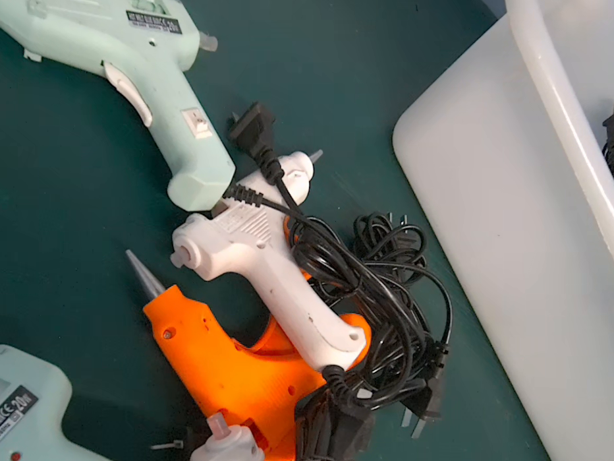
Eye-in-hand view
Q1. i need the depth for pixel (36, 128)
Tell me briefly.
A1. That's 19.7 centimetres.

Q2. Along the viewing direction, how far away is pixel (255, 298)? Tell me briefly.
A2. 24.2 centimetres from the camera.

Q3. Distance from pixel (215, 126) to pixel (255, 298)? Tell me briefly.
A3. Around 9.5 centimetres, point to point.

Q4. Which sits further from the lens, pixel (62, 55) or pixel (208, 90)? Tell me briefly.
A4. Pixel (208, 90) lies farther out.

